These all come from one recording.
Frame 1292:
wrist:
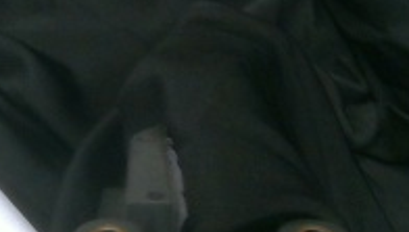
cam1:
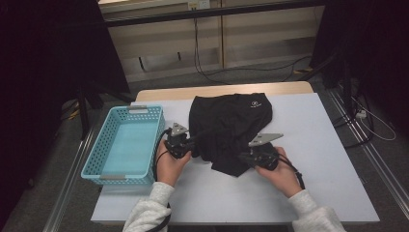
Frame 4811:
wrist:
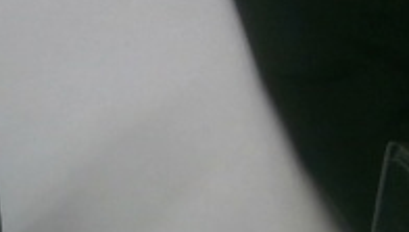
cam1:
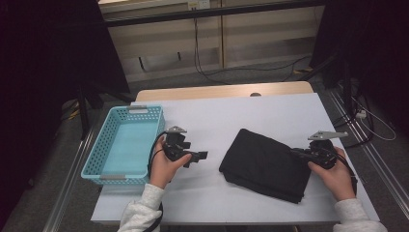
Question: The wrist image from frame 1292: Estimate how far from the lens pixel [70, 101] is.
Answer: Looks like 0.176 meters.

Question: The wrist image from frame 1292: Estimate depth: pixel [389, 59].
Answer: It's 0.211 meters away.

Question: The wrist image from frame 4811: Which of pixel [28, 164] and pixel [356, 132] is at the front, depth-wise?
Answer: That would be pixel [28, 164].

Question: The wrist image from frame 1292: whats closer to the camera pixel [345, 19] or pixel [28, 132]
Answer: Pixel [28, 132].

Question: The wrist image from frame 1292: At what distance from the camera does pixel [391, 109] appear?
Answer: Roughly 0.196 meters from the viewpoint.

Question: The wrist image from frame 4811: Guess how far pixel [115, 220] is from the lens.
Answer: Roughly 0.142 meters from the viewpoint.

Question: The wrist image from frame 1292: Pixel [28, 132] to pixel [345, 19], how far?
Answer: Looks like 0.153 meters.

